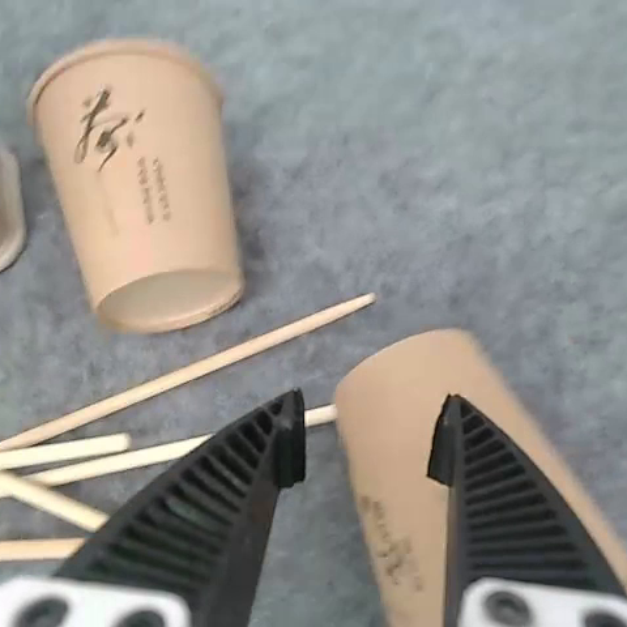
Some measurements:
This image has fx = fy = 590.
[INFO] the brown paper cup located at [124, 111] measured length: 4.0 in
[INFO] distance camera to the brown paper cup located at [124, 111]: 7.8 in
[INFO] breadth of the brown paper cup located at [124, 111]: 2.3 in
